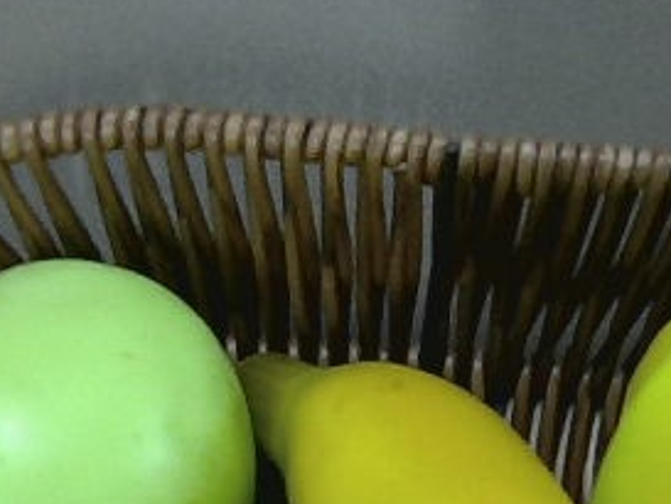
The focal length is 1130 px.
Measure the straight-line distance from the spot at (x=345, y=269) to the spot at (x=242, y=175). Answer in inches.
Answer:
1.0 inches
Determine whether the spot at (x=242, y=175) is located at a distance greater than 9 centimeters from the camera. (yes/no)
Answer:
yes
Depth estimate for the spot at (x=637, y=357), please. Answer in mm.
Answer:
201 millimeters
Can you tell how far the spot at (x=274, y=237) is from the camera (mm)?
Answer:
197 millimeters
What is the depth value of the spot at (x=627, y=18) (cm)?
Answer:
22.3 centimeters
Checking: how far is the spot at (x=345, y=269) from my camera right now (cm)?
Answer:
19.9 centimeters
